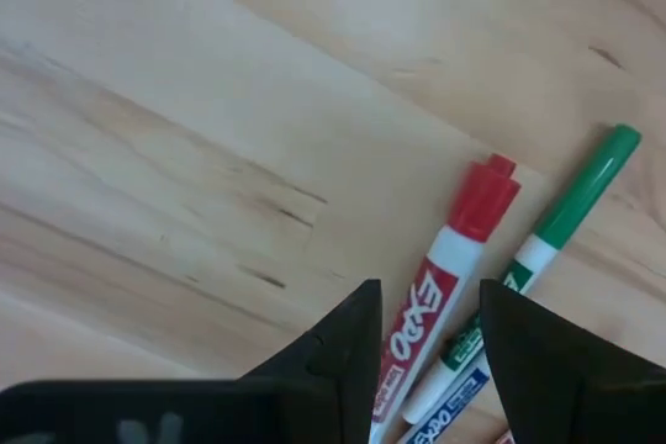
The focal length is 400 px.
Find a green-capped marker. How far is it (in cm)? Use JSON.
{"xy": [565, 212], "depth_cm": 14.2}
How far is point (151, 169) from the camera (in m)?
0.139
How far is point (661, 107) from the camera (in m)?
0.140
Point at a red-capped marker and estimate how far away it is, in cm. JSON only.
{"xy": [447, 283], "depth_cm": 14.0}
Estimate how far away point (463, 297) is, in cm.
15.6
